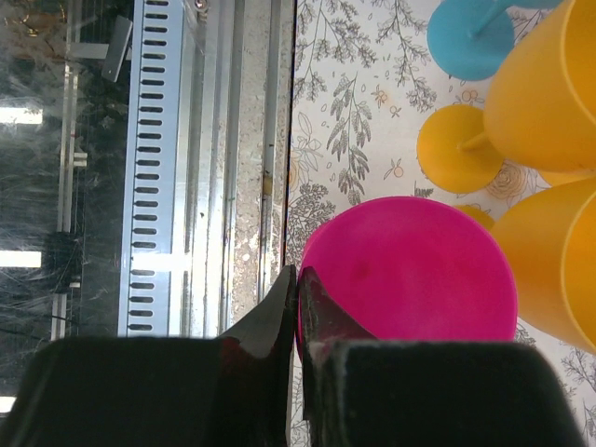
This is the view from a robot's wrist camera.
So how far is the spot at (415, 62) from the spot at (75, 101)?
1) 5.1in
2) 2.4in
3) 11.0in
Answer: 3) 11.0in
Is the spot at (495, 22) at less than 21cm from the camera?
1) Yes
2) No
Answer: 2) No
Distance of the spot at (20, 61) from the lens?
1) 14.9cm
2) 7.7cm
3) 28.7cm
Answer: 3) 28.7cm
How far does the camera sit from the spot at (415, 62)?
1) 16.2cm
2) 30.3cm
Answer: 2) 30.3cm
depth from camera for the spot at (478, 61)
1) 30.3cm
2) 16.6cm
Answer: 1) 30.3cm
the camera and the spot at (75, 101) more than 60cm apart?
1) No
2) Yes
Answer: 1) No
